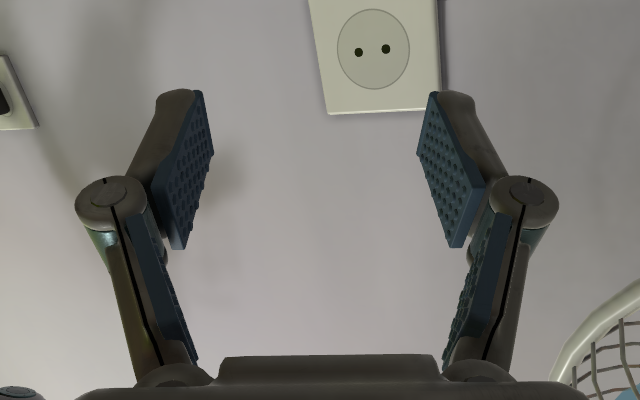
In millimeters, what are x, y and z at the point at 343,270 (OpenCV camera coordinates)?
(21, 64, 394)

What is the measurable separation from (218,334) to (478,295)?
50.7cm

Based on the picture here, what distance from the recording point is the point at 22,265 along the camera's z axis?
721mm

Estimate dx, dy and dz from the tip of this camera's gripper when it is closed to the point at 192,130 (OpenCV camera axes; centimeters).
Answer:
(-3.5, -0.1, -1.3)

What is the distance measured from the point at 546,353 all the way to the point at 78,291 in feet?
2.105

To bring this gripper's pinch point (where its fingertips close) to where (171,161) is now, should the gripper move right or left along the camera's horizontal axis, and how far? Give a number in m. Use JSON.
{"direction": "left", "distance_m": 0.036}

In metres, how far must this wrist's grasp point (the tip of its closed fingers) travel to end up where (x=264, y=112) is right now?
0.231

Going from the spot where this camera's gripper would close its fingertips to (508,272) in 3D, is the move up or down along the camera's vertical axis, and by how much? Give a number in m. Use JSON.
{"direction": "down", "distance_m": 0.033}

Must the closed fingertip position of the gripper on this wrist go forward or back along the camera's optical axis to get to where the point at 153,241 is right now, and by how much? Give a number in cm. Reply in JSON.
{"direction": "back", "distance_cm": 4.1}

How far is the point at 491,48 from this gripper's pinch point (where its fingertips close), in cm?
17.7

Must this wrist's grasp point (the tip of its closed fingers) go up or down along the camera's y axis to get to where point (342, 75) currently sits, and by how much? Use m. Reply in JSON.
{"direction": "up", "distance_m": 0.067}

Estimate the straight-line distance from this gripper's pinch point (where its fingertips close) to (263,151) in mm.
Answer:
245

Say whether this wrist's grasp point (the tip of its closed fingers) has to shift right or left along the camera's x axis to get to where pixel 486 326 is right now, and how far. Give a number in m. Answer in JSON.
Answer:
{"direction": "right", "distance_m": 0.032}

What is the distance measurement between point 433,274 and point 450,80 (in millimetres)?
156

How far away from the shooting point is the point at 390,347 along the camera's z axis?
41.1 cm

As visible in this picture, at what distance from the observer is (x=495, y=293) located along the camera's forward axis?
0.082m

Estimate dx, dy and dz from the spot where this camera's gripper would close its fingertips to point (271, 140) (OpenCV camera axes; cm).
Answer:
(-4.0, -3.1, 23.0)

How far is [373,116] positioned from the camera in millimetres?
313

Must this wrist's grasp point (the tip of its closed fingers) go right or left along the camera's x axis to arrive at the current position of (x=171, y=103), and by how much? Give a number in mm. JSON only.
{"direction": "left", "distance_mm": 42}

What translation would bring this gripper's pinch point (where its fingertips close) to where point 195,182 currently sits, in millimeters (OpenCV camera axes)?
(-35, 14, -10)
